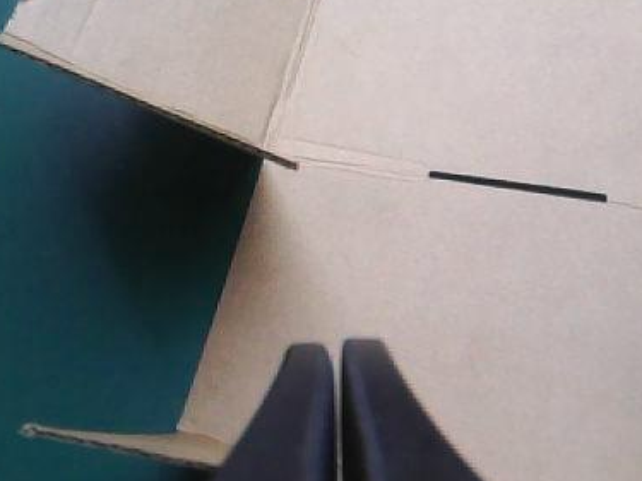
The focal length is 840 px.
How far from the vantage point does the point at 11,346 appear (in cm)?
28.1

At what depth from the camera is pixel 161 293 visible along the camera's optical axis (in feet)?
0.922

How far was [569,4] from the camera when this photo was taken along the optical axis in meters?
0.312

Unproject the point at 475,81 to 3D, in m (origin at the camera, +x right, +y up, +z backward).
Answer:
(0.056, 0.058, -0.302)

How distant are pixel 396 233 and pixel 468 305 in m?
0.034

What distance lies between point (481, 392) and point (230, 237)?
96 millimetres

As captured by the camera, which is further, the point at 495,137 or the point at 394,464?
the point at 495,137

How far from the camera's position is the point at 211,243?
0.287 meters

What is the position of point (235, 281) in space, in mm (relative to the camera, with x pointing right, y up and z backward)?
(-28, -13, -280)

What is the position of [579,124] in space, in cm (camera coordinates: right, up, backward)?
(8.9, 4.0, -28.9)

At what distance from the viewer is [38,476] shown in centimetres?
26.2

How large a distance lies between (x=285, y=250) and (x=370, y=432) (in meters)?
0.192

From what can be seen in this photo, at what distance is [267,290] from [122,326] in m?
0.049

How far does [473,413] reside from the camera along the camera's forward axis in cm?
25.2

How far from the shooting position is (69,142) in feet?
1.026

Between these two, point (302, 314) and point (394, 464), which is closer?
point (394, 464)

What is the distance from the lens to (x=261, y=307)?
27.4 centimetres

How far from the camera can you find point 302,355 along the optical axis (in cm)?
11.2

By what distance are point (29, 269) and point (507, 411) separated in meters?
0.164

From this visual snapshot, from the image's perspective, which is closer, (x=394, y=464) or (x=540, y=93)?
(x=394, y=464)

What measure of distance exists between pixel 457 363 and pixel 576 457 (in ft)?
0.136
